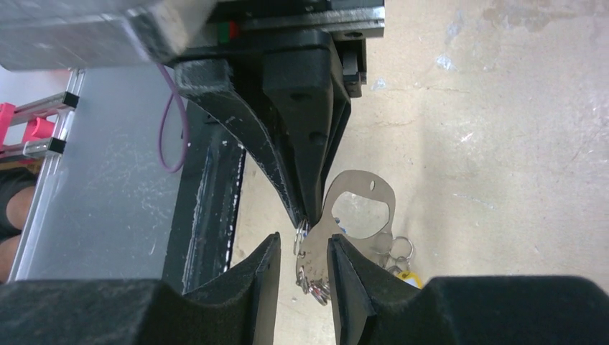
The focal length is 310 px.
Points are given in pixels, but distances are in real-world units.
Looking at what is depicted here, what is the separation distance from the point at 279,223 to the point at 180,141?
0.232 meters

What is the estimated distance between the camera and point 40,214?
25.50 inches

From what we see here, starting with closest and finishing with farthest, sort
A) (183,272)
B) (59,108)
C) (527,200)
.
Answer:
(527,200), (183,272), (59,108)

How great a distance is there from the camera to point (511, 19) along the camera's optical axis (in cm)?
29.8

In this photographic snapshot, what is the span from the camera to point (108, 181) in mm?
555

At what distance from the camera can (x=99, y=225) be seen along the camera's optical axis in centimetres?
53.4

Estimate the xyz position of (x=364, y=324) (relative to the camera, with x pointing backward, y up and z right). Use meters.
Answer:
(-0.063, -0.030, 0.011)

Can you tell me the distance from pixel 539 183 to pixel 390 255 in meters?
0.139

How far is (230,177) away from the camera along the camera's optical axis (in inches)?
16.55

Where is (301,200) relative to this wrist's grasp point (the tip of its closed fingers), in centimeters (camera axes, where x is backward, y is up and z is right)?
(-2.8, 1.3, -0.3)

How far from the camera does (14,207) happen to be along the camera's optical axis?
0.763 metres

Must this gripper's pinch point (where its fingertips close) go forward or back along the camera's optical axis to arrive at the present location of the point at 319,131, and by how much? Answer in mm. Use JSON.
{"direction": "back", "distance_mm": 19}

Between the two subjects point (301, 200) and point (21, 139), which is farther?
point (21, 139)

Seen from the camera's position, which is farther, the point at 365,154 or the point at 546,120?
the point at 365,154

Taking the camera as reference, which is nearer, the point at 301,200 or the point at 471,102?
the point at 301,200

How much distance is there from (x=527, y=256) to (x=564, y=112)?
125 mm

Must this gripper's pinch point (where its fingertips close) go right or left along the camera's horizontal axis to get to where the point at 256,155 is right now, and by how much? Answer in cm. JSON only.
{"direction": "left", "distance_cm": 2.4}

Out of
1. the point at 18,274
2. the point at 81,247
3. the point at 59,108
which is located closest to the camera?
the point at 81,247

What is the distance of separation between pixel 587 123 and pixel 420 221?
0.508ft

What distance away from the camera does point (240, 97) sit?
10.8cm

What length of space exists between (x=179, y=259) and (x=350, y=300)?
0.399 meters

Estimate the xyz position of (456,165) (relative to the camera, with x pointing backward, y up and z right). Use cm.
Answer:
(-29.0, 1.0, 13.6)

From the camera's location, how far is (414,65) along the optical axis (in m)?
0.336

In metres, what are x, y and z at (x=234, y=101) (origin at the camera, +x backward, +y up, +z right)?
(-0.110, 0.027, -0.027)

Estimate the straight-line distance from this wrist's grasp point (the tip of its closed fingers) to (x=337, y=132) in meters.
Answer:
0.070

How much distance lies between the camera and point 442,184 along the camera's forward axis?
29.2 cm

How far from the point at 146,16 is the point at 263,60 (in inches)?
2.00
